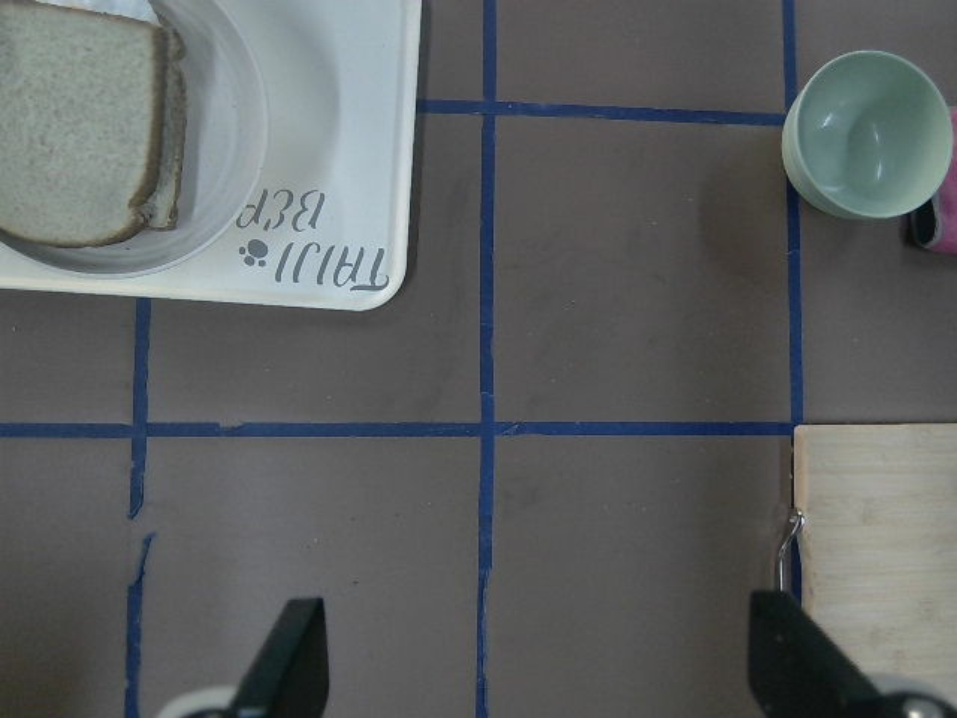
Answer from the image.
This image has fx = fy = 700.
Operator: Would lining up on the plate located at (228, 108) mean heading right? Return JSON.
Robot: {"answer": false}
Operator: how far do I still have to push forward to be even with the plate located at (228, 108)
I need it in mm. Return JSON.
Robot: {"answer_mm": 342}
